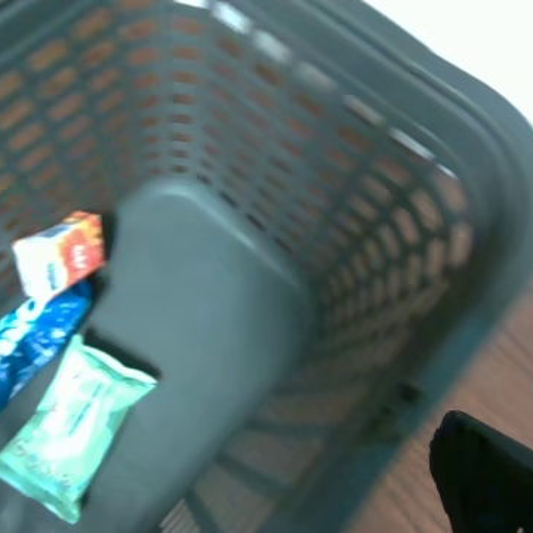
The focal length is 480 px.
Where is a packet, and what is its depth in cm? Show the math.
Position in the image: (46, 464)
Endpoints: (28, 496), (116, 359)
Apparent size = sqrt((116 - 28)^2 + (496 - 359)^2) = 163 px
Physical size: about 12.5 cm
Distance = focal length * physical size / apparent size = 480 * 12.5 / 163 = 36.8 cm
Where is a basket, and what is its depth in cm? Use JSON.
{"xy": [317, 176], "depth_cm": 35.7}
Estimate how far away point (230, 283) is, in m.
0.462
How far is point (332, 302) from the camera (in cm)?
43.0
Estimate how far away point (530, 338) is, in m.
0.491
